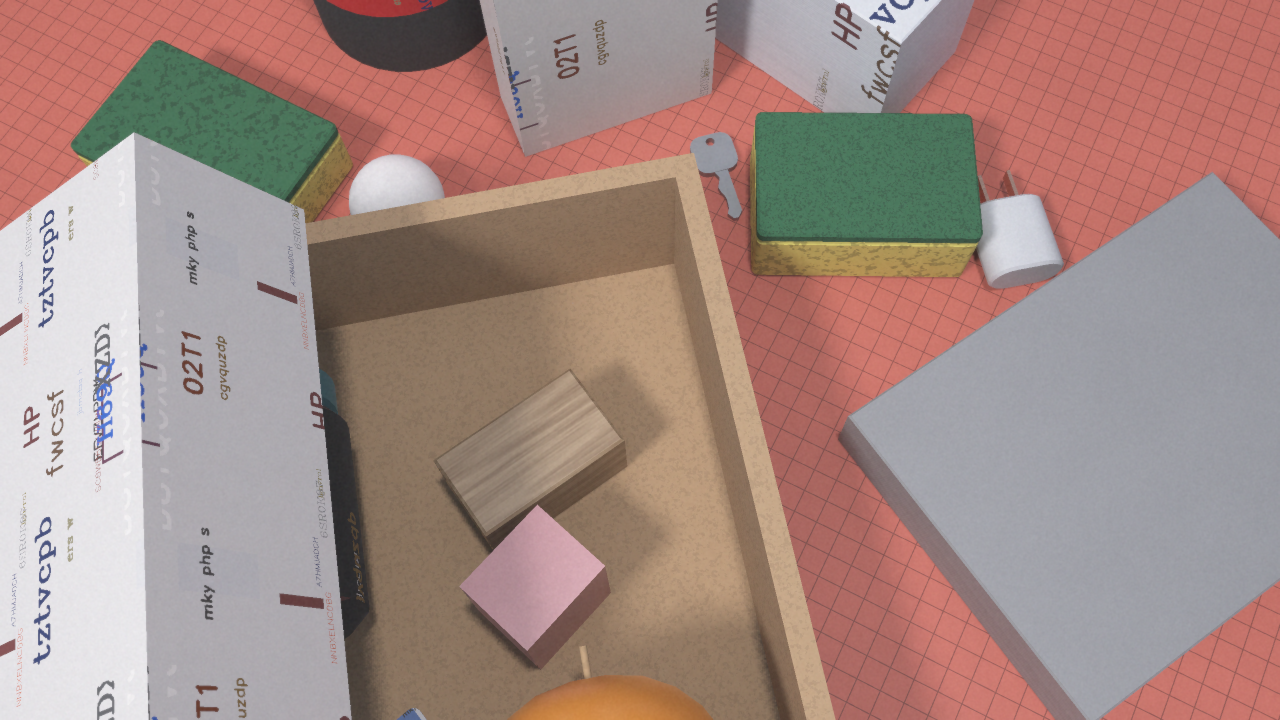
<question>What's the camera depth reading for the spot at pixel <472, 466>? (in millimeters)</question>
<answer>442</answer>
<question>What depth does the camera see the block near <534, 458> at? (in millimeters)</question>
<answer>443</answer>
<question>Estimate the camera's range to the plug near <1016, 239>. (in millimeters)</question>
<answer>494</answer>
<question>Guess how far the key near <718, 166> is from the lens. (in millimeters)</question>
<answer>528</answer>
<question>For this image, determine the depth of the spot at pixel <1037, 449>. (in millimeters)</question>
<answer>449</answer>
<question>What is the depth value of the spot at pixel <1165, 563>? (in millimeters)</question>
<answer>433</answer>
